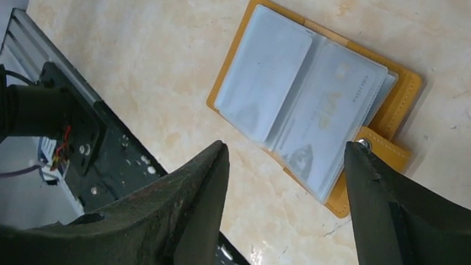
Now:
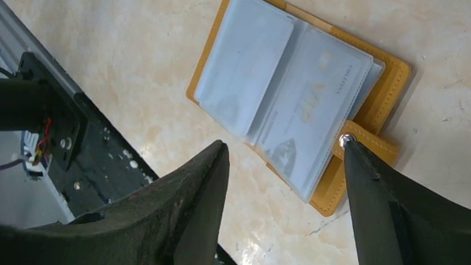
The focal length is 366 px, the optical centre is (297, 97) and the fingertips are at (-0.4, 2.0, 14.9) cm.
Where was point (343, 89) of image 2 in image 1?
[359, 98]
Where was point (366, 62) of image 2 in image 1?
[380, 73]
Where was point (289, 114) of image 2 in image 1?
[307, 121]
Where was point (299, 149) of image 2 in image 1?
[316, 154]
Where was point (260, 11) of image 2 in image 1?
[280, 26]
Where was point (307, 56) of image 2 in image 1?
[324, 67]
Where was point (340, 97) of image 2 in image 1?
[356, 105]
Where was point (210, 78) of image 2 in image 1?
[230, 87]
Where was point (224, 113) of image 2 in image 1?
[244, 121]
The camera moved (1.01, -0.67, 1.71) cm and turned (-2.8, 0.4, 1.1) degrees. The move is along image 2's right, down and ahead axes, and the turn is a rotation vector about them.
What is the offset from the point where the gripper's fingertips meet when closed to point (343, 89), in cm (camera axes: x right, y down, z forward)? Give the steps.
Same point in image 1: (359, 98)
Lens distortion: small
Corrected for the turn = (359, 98) rotated by (2.8, -0.4, -1.1) degrees = (356, 79)
Parallax in x = 356 - 343 = 13 px
Pixels from centre = 356 - 297 = 59 px
Depth = (focal length · move right - pixels from centre · move ahead) / parallax = (366 · 1.01 - 59 · 1.71) / 13 = (369.66 - 100.89) / 13 = 268.77 / 13 = 20.7 cm
Right of the camera = (x - centre x) · depth / focal length = (343 - 297) · 20.7 / 366 = 2.6 cm
Down from the camera = (y - centre y) · depth / focal length = (89 - 97) · 20.7 / 366 = -0.5 cm
From the fingertips = (right, down, depth) - fingertips = (2.6, -0.5, 20.7) - (-0.4, 2.0, 14.9) = (3.0, -2.5, 5.8) cm
Between the fingers? no
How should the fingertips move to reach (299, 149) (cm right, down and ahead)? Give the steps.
Same point in image 1: (316, 154)
Lens distortion: small
Corrected for the turn = (316, 154) rotated by (2.8, -0.4, -1.1) degrees = (314, 135)
Parallax in x = 314 - 299 = 15 px
Pixels from centre = 314 - 297 = 17 px
Depth = (focal length · move right - pixels from centre · move ahead) / parallax = (366 · 1.01 - 17 · 1.71) / 15 = (369.66 - 29.07) / 15 = 340.59 / 15 = 22.7 cm
Right of the camera = (x - centre x) · depth / focal length = (299 - 297) · 22.7 / 366 = 0.1 cm
Down from the camera = (y - centre y) · depth / focal length = (149 - 97) · 22.7 / 366 = 3.2 cm
From the fingertips = (right, down, depth) - fingertips = (0.1, 3.2, 22.7) - (-0.4, 2.0, 14.9) = (0.5, 1.2, 7.8) cm
Between the fingers? no
